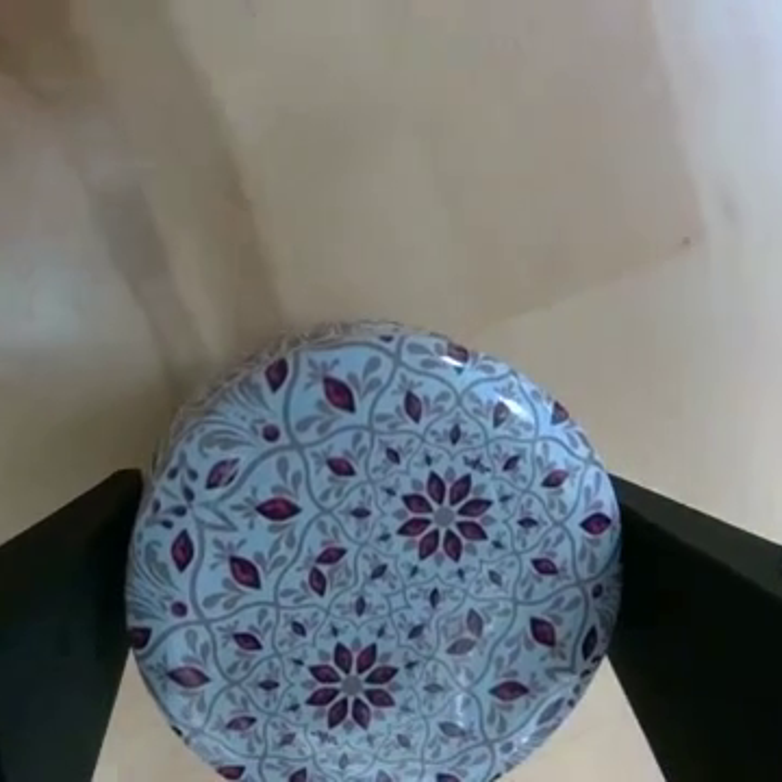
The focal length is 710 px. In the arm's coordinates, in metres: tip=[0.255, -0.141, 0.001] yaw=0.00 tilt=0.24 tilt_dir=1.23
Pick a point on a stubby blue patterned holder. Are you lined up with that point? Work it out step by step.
Stubby blue patterned holder: pixel (372, 550)
Spot straight below the gripper: (374, 508)
Error right in the image ≈ -0.005 m
Error up in the image ≈ 0.002 m
Image right, in the arm's axes = (cos(yaw), sin(yaw)) = (cos(0.00), sin(0.00)) = (1.000, 0.000)
Image up, in the arm's axes = (-sin(yaw), cos(yaw)) = (0.000, 1.000)
Move = error right × image right + error up × image up = -0.005 × (1.000, 0.000) + 0.002 × (0.000, 1.000) = (-0.005, 0.002) m
Target = tip + move = (0.255, -0.141) + (-0.005, 0.002) = (0.250, -0.139) m
Length of the move = √((-0.005)² + 0.002²) = 0.005 m
Lined up (within 0.02 m)? 0.005 < 0.02, so yes
